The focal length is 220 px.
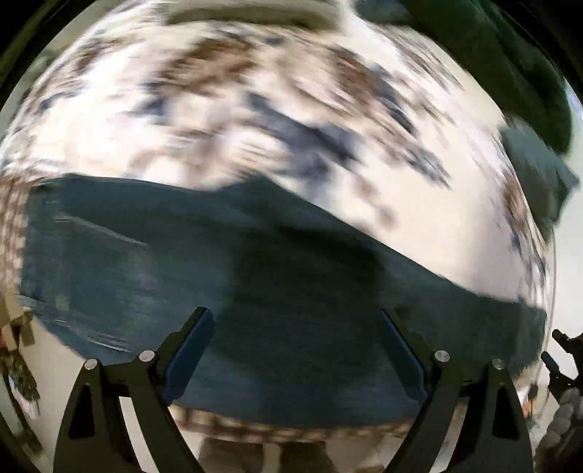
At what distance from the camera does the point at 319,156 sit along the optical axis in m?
0.23

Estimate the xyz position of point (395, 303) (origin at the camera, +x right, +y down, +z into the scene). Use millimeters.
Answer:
(116, 63, 219)

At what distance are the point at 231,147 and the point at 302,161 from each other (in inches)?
3.08

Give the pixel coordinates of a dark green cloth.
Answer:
(503, 66)

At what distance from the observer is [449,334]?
0.23 metres

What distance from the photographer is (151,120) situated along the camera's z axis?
0.675 feet

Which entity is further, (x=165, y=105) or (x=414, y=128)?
(x=414, y=128)

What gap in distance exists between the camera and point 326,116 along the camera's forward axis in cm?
23.9

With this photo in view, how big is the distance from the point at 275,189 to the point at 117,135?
225mm

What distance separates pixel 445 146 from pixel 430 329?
276 millimetres

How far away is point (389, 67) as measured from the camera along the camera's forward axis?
0.28 m

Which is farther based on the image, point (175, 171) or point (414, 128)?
point (414, 128)

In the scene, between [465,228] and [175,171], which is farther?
[465,228]

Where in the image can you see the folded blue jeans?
(277, 277)

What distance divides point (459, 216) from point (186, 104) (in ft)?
1.30

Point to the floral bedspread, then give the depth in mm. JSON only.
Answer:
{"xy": [255, 120], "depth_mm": 225}

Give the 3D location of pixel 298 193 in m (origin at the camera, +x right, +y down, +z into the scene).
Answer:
(0.009, -0.053, 0.220)

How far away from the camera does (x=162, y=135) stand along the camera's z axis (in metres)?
0.21

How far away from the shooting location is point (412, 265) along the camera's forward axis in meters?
0.23

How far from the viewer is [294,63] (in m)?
0.25
